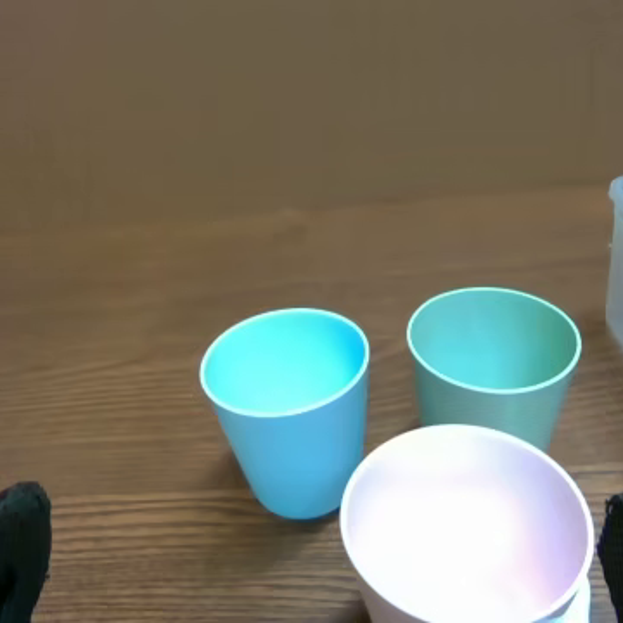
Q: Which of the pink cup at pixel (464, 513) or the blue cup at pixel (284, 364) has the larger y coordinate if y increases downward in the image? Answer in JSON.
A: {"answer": "the pink cup"}
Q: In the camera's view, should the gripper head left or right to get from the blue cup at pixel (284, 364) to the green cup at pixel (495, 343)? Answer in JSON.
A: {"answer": "right"}
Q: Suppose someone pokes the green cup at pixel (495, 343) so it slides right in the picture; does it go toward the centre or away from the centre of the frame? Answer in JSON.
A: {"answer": "away from the centre"}
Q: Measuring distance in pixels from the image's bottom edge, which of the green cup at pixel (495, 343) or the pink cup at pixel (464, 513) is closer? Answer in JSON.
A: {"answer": "the pink cup"}
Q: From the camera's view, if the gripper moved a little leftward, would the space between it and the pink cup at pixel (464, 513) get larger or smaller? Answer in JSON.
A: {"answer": "larger"}
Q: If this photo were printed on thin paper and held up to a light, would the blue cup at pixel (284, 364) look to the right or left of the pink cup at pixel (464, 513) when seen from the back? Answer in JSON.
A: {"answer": "right"}
